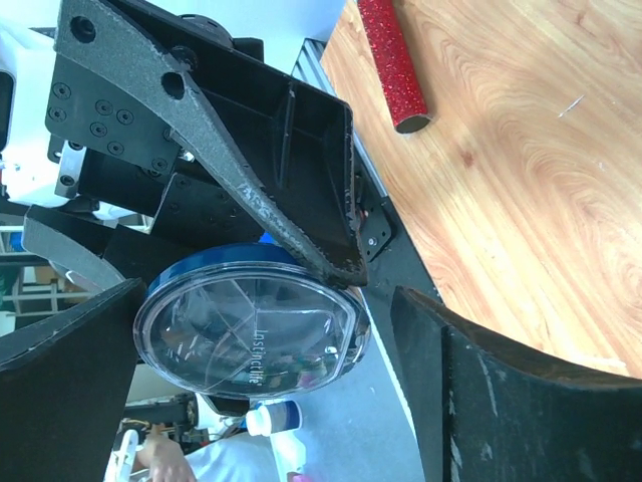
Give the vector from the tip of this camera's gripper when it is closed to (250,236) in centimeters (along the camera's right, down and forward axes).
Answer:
(-1.6, -1.9, 5.5)

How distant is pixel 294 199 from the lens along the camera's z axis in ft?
0.421

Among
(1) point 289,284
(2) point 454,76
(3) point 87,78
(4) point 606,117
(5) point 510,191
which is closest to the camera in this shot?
(1) point 289,284

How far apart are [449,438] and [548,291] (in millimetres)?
318

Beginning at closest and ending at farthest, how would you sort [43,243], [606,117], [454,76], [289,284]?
[289,284] → [43,243] → [606,117] → [454,76]

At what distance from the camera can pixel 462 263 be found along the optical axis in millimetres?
450

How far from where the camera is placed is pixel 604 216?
1.092ft

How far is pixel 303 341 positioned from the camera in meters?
0.131

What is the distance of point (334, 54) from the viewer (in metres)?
0.659

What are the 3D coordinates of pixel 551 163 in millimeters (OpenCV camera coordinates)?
(189, -64, 368)

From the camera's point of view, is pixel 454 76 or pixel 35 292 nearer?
pixel 454 76

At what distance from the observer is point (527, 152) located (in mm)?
386

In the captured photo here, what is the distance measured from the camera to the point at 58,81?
0.144 m

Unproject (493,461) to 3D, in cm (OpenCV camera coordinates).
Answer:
(3.0, 3.8, 7.7)

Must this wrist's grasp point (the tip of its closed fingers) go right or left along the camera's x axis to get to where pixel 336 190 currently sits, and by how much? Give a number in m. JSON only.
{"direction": "right", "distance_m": 0.023}

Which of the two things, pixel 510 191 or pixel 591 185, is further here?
pixel 510 191

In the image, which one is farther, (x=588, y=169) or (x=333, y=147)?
(x=588, y=169)

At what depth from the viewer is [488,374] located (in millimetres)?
79

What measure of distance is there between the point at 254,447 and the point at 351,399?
52.7 cm

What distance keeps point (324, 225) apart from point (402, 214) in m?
0.414

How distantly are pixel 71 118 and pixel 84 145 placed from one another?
11mm

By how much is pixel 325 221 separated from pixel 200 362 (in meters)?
0.059

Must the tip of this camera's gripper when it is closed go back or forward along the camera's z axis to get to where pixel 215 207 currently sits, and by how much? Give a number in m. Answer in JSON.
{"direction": "forward", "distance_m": 0.042}

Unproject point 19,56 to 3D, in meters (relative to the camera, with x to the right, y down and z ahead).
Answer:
(-0.113, -0.069, 0.151)

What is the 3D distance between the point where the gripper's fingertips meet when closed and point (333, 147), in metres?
0.057

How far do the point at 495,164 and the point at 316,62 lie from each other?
0.405 m

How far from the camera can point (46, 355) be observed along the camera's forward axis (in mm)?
83
